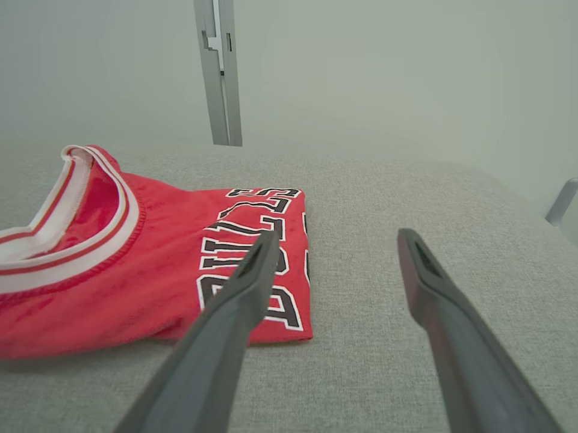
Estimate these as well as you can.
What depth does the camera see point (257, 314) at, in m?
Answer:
0.085m
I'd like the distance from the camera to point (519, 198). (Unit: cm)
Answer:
39.7cm
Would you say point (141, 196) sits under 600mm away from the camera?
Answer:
yes
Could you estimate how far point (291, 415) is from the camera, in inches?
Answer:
6.8in
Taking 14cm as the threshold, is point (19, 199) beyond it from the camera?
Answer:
yes
